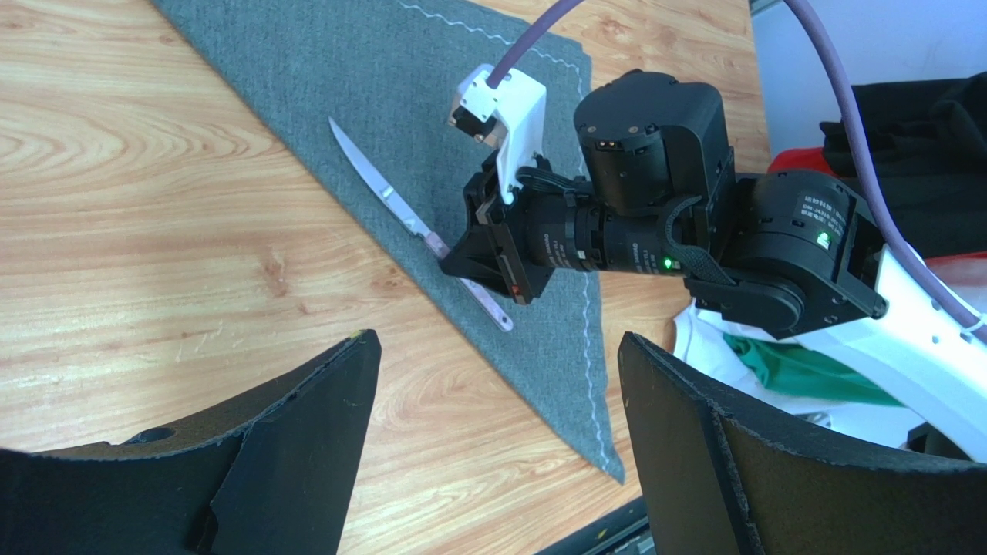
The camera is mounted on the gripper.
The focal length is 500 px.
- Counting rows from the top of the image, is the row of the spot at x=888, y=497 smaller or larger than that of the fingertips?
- The row number is larger for the spot at x=888, y=497.
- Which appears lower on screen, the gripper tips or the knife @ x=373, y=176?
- In the photo, the gripper tips appear lower than the knife @ x=373, y=176.
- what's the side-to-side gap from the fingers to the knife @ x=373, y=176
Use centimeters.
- 10 centimeters left to line up with the knife @ x=373, y=176.
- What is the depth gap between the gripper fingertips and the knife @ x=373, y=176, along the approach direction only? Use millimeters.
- Around 245 millimeters to go.
